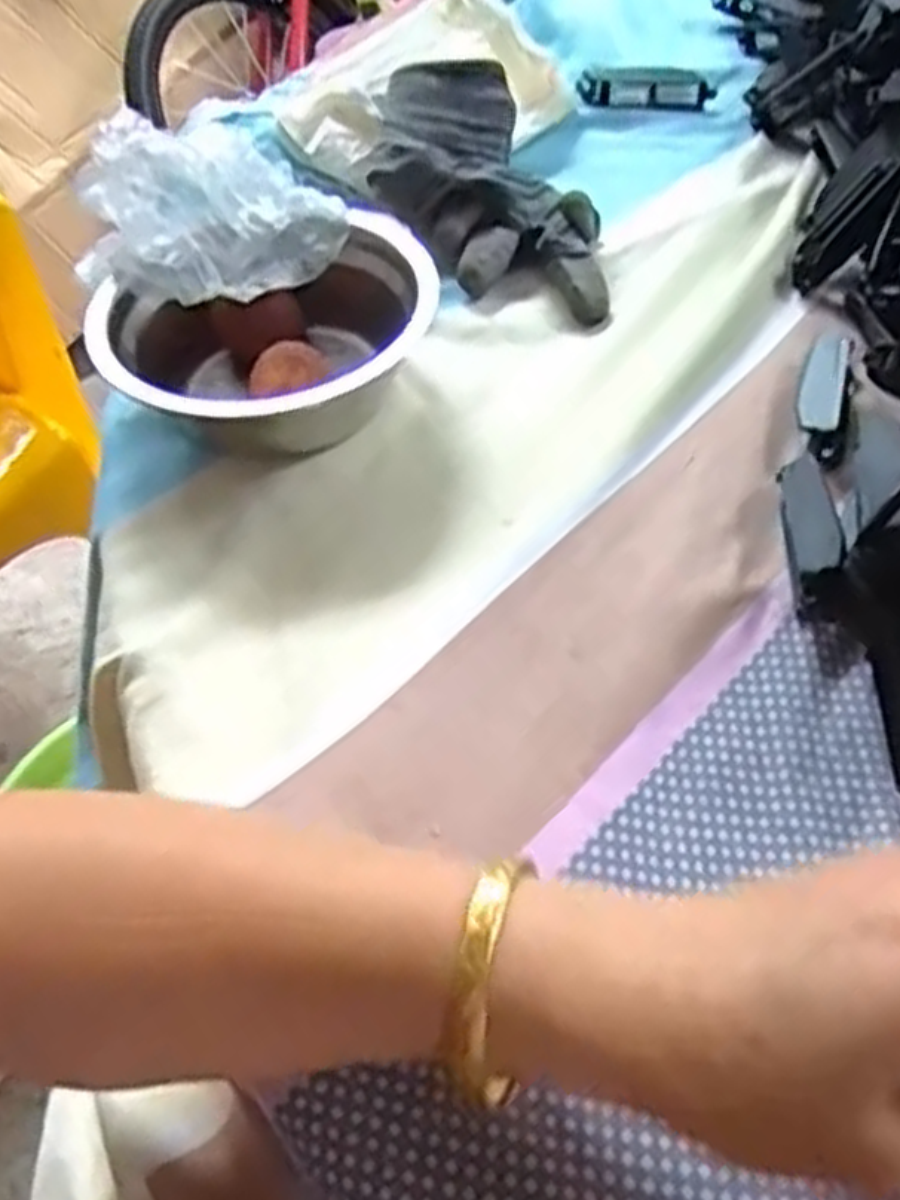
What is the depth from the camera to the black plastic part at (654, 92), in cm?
62.4
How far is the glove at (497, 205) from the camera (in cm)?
52.5
